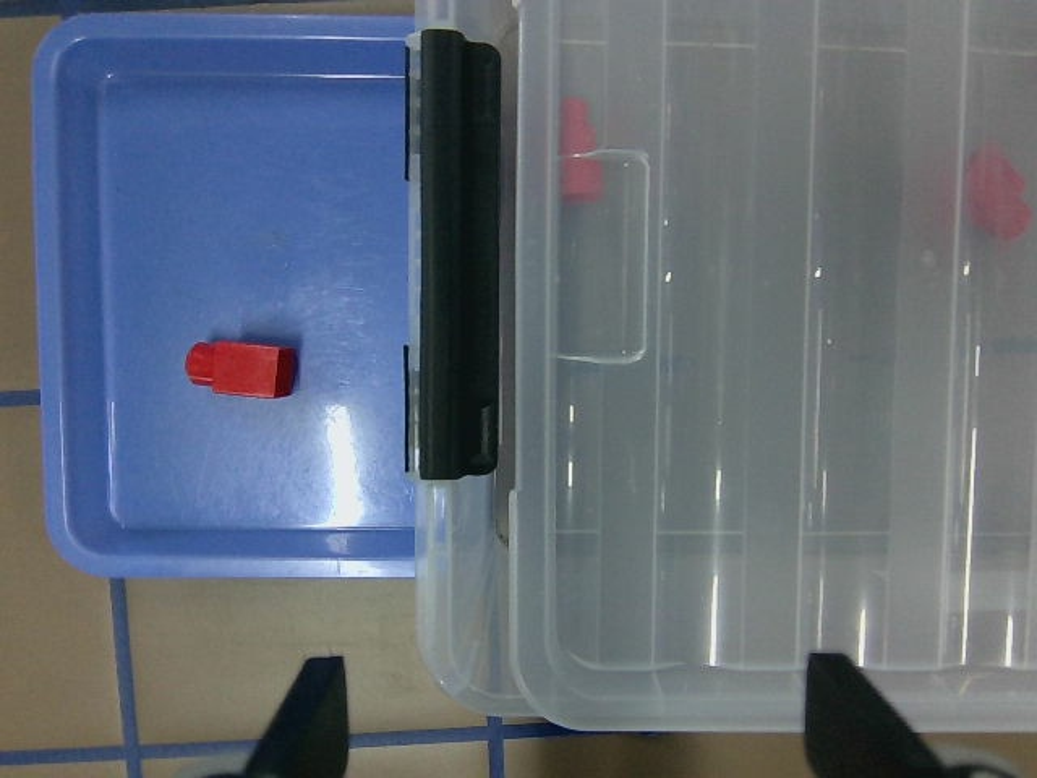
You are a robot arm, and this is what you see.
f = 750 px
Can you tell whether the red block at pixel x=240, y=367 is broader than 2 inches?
nope
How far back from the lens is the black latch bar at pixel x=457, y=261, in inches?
12 inches
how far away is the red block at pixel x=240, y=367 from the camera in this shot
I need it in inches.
18 inches
